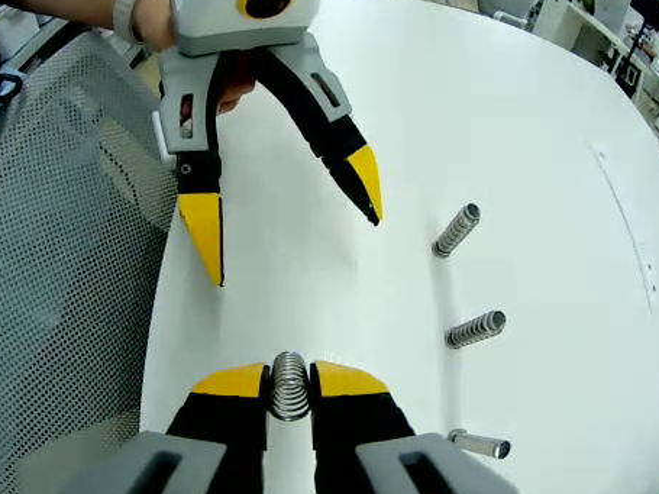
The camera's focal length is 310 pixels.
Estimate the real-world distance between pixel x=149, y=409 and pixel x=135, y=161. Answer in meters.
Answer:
I get 0.222 meters.
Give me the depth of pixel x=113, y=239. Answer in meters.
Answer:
Estimated at 0.217 meters.
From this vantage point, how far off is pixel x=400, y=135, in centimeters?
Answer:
Looks like 30.1 centimeters.
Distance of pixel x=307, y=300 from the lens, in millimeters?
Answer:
Its depth is about 218 millimeters.
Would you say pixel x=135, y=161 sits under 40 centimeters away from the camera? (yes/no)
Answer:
Yes.
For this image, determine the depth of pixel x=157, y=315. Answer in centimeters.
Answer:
20.1 centimeters or so.
